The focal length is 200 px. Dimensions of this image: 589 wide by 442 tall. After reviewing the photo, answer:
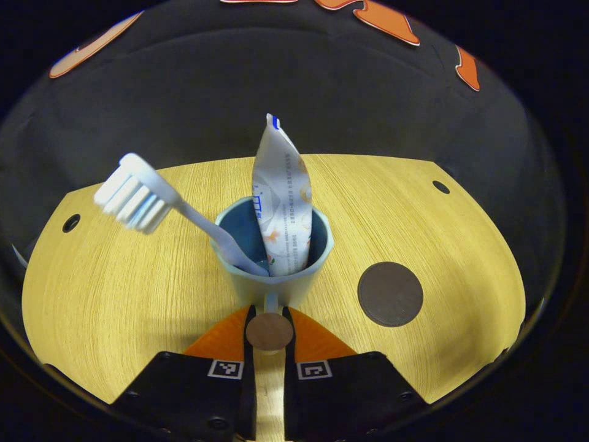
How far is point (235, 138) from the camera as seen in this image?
0.354 m

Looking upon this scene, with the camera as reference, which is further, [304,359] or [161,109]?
[161,109]

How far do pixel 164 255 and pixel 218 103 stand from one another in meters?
0.305

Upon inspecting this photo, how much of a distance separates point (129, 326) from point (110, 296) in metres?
0.063

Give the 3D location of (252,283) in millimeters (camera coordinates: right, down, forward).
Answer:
(-25, 44, 112)

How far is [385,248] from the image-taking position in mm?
275

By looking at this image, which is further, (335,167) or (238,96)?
(335,167)

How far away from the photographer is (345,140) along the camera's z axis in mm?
434

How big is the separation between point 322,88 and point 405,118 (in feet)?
0.781

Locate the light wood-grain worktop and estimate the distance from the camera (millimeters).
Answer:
(121, 307), 154 millimeters

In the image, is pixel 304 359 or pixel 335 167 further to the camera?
pixel 335 167

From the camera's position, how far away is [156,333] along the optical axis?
0.146m

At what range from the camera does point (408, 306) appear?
0.203 meters

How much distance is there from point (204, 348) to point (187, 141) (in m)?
0.395

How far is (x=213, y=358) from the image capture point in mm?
60

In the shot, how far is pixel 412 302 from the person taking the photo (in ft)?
0.680

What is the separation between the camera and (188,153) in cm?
34.6

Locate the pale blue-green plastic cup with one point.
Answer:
(272, 279)

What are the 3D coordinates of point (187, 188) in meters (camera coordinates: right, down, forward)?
(-0.198, -0.072, 0.324)
